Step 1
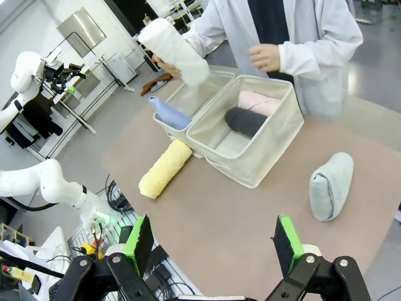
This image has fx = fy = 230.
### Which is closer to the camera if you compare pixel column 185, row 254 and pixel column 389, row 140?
pixel column 185, row 254

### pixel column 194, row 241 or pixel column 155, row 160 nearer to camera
pixel column 194, row 241

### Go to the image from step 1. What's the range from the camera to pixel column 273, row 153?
60.2 cm

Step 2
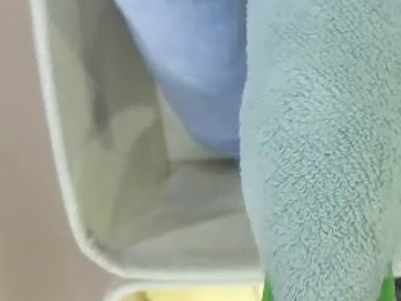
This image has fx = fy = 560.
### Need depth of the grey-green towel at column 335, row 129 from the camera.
12.2 cm

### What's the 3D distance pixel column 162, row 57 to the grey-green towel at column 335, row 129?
16.2 cm

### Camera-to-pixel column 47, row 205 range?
43.1 cm

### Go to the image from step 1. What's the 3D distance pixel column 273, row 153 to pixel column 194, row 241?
33.1 cm

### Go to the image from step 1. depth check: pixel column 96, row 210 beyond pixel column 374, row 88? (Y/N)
N

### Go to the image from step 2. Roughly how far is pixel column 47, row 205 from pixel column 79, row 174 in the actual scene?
18.0 cm

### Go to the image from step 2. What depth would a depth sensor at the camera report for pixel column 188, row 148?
38.5 cm

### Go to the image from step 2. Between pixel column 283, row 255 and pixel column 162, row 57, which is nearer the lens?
pixel column 283, row 255

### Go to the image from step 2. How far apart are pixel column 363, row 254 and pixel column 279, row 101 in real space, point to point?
4.2 cm

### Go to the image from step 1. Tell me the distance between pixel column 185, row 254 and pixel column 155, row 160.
41.5 cm

